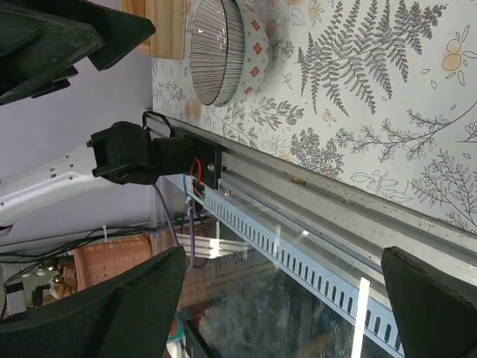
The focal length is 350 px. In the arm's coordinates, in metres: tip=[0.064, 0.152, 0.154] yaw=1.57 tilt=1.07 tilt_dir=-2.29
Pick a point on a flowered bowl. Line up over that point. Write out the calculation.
Flowered bowl: pixel (256, 57)
Going straight down, the gripper lands at: (463, 180)
Offset right in the image ~ -0.200 m
Offset up in the image ~ 0.093 m
Image right, in the arm's axes = (cos(yaw), sin(yaw)) = (cos(1.57), sin(1.57)) = (0.001, 1.000)
Image up, in the arm's axes = (-sin(yaw), cos(yaw)) = (-1.000, 0.001)
Move = offset right * image right + offset up * image up = -0.200 * (0.001, 1.000) + 0.093 * (-1.000, 0.001) = (-0.093, -0.200) m
New position = tip + move = (0.064, 0.152) + (-0.093, -0.200) = (-0.029, -0.048) m
Distance to move = sqrt((-0.093)**2 + (-0.200)**2) = 0.221 m
Already lined up (within 0.02 m)? 0.221 >= 0.02, so no
